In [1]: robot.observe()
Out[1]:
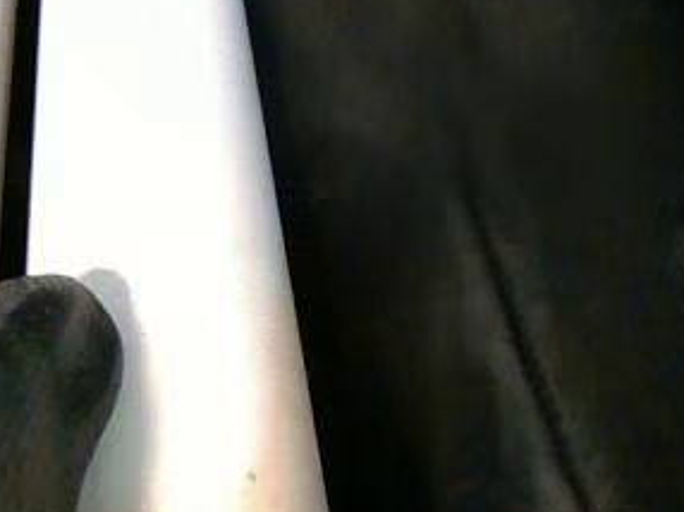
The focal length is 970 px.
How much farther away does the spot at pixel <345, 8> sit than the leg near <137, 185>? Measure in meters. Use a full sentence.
Depth-wise, the spot at pixel <345, 8> exceeds the leg near <137, 185> by 0.050 m.
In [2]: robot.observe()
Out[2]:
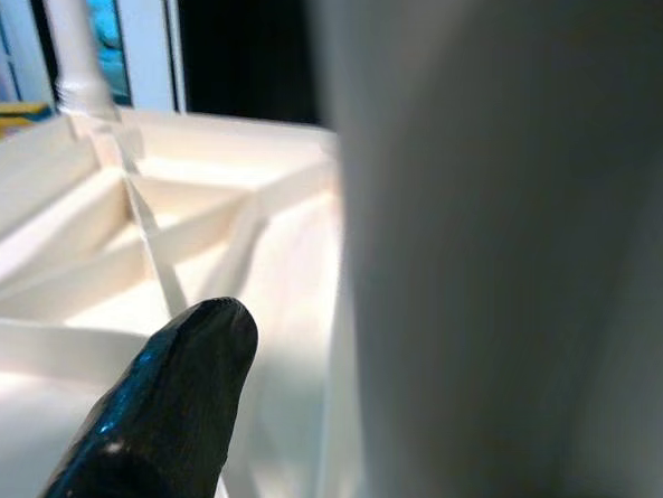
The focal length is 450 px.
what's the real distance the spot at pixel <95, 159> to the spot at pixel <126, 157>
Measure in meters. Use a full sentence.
The vector from the spot at pixel <95, 159> to the spot at pixel <126, 157> has a length of 0.025 m.
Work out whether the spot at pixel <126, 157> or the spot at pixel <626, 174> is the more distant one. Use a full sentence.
Of the spot at pixel <126, 157> and the spot at pixel <626, 174>, the one farther from the camera is the spot at pixel <126, 157>.
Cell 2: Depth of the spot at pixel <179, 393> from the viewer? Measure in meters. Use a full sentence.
The spot at pixel <179, 393> has a depth from the camera of 0.069 m.
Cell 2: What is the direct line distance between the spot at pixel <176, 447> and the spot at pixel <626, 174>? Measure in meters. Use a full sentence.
The real-world distance between the spot at pixel <176, 447> and the spot at pixel <626, 174> is approximately 0.098 m.
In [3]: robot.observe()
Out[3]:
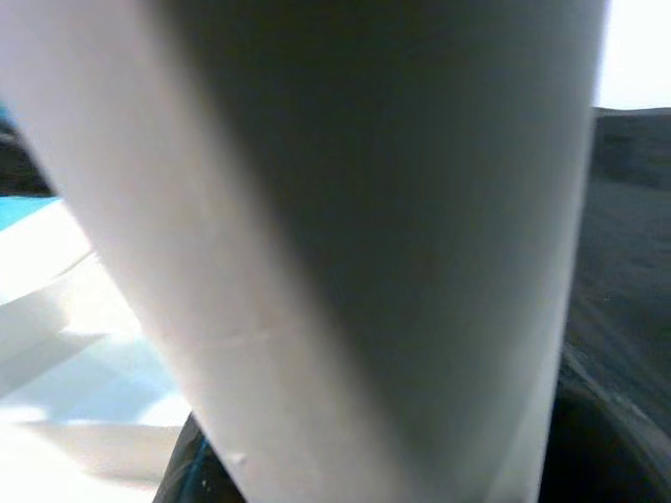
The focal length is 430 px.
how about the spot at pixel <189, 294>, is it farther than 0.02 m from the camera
yes
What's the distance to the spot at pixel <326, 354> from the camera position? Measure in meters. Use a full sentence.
The distance between the camera and the spot at pixel <326, 354> comes out to 0.050 m.
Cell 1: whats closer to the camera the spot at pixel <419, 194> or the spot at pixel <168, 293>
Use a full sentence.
Of the spot at pixel <419, 194> and the spot at pixel <168, 293>, the one in front from the camera's view is the spot at pixel <168, 293>.
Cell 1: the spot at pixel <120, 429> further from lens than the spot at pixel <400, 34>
no
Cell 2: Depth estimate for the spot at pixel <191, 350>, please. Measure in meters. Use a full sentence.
Measured from the camera, the spot at pixel <191, 350> is 0.071 m away.
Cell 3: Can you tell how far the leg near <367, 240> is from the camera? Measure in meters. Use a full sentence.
The depth of the leg near <367, 240> is 0.046 m.
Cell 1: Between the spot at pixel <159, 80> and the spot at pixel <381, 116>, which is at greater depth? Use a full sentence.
Of the spot at pixel <159, 80> and the spot at pixel <381, 116>, the one farther from the camera is the spot at pixel <381, 116>.
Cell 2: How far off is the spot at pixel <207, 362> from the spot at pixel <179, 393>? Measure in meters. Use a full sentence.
Taking depth into account, the spot at pixel <179, 393> and the spot at pixel <207, 362> are 0.009 m apart.
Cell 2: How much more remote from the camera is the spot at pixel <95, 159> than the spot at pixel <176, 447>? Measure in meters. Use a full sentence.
Behind the spot at pixel <176, 447>, at a greater camera distance, sits the spot at pixel <95, 159>, by 0.301 m.
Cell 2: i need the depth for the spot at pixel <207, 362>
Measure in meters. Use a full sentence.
The z-distance from the camera to the spot at pixel <207, 362> is 0.077 m.
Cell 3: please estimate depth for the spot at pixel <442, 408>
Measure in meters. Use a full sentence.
The spot at pixel <442, 408> sits 0.055 m from the camera.
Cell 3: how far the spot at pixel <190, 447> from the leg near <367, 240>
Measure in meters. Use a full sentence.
Between the spot at pixel <190, 447> and the leg near <367, 240>, the distance is 0.046 m.
